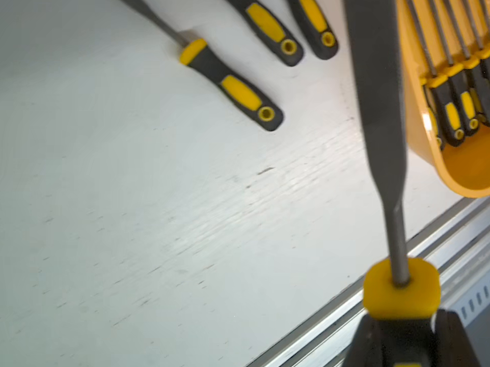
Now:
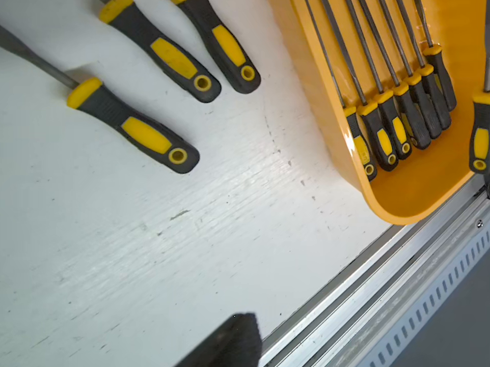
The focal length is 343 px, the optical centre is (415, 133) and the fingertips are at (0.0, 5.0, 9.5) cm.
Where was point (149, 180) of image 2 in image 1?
[242, 135]
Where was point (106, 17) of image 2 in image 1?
out of view
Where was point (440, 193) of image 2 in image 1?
out of view
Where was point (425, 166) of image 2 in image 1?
out of view
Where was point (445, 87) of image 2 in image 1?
out of view
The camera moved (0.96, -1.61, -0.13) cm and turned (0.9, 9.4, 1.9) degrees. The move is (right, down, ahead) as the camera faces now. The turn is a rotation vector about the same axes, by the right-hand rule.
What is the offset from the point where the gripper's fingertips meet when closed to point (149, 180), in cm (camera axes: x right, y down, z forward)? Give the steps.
In image 1: (242, 135)
Lens distortion: small, but non-square pixels can throw off triangulation
Estimated depth ≈ 19.4 cm
Right of the camera ≈ -15.1 cm
Down from the camera ≈ 2.5 cm
Offset = (right, down, depth) - fingertips = (-15.1, 2.5, 19.4) - (0.0, 5.0, 9.5) = (-15.1, -2.5, 9.9) cm
Between the fingers? no
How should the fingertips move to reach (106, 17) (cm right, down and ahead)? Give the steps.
In image 1: out of view, so can't triangulate
Estimated depth ≈ 16.3 cm
Right of the camera ≈ -14.7 cm
Down from the camera ≈ -5.2 cm
Offset = (right, down, depth) - fingertips = (-14.7, -5.2, 16.3) - (0.0, 5.0, 9.5) = (-14.7, -10.2, 6.8) cm
Between the fingers? no
